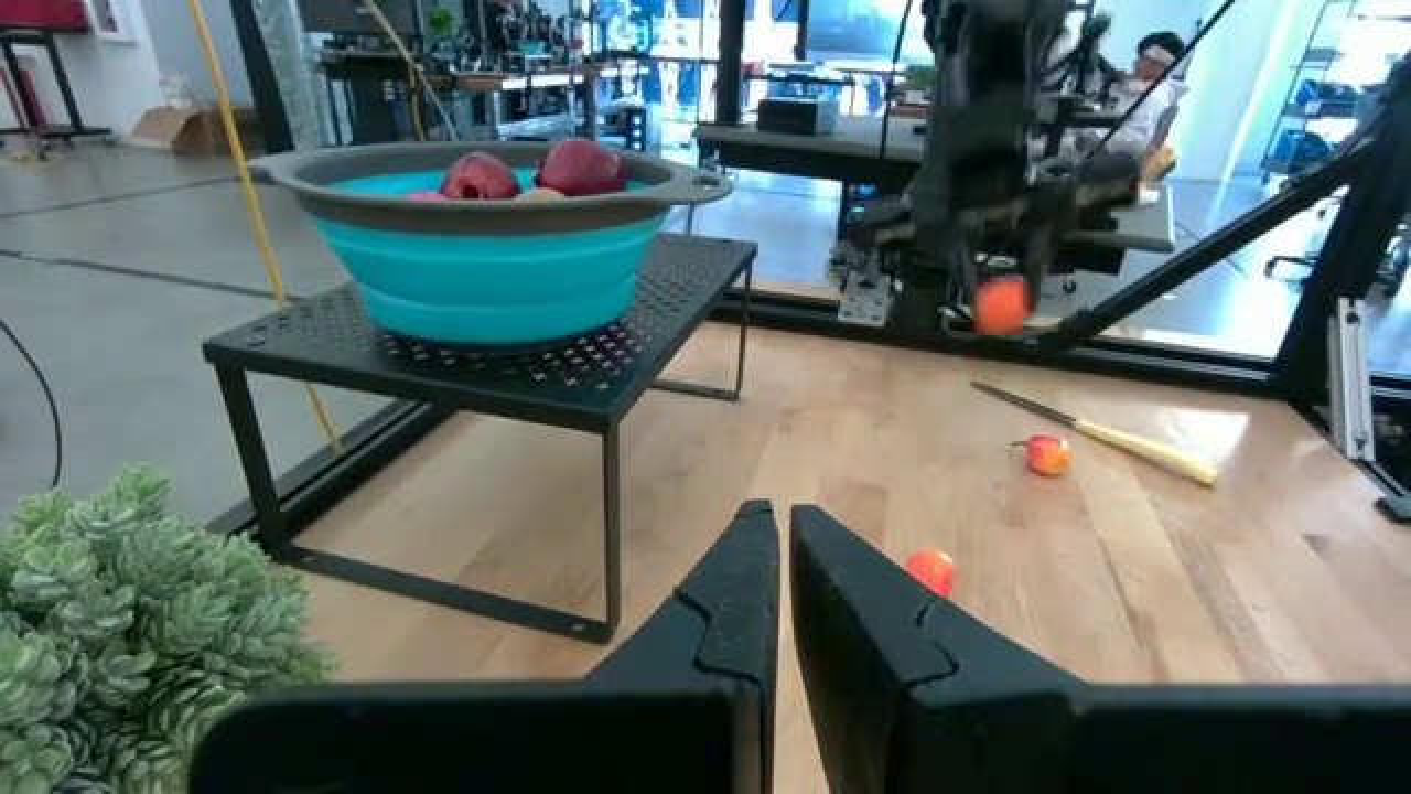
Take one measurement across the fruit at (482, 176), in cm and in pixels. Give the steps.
Real size ≈ 3.7 cm
Edge pixels: (446, 176), (514, 176)
Size in pixels = 514 − 446 = 68 px
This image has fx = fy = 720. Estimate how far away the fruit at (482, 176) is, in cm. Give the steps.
Depth = focal length × real size ÷ size in pixels = 720 × 3.7 ÷ 68 = 39.2 cm
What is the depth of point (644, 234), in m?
0.345
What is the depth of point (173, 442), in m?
2.107
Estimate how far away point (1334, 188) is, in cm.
60.6
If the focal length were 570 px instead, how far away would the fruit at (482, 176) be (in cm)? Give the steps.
Depth = focal length × real size ÷ size in pixels = 570 × 3.7 ÷ 68 = 31.0 cm
